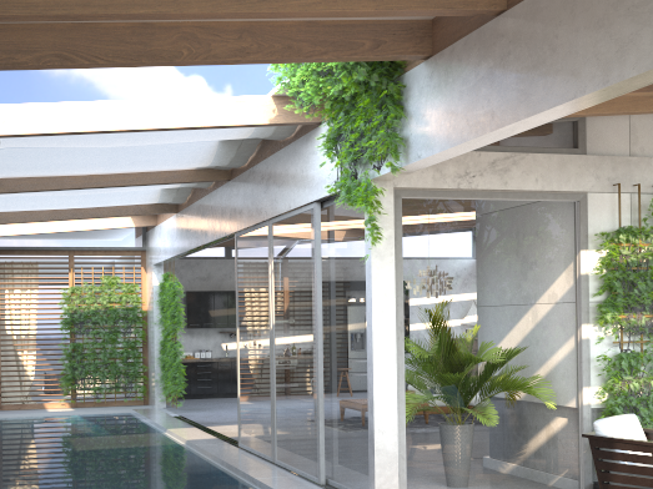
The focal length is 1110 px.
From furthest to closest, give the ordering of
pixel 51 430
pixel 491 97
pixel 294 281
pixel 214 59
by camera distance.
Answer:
pixel 51 430, pixel 294 281, pixel 214 59, pixel 491 97

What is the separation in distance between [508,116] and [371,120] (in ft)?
7.28

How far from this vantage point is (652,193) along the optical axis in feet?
32.8

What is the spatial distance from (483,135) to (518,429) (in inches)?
133

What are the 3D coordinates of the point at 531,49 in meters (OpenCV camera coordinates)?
(1.18, -1.12, 6.47)

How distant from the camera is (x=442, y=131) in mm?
7705

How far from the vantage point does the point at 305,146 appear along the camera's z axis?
36.1ft

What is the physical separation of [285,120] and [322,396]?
2.63 meters

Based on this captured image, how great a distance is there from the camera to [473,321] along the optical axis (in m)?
9.41

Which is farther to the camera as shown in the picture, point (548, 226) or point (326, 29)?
point (548, 226)

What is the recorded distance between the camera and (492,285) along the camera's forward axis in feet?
31.1

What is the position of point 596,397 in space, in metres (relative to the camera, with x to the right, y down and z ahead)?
(2.38, 1.35, 9.68)

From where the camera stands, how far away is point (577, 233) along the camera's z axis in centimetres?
976

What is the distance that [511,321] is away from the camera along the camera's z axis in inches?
375

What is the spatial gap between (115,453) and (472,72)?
860 centimetres

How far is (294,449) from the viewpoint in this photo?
11.5 metres

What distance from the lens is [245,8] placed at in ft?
20.8

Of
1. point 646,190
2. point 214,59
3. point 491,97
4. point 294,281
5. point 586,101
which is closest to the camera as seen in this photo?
point 586,101

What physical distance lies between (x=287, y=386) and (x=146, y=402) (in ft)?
35.5

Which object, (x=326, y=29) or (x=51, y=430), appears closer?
(x=326, y=29)

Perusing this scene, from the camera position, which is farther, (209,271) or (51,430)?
(209,271)

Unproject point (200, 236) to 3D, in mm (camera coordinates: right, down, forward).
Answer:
(-1863, -113, 16441)

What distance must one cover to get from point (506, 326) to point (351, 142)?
2.06m
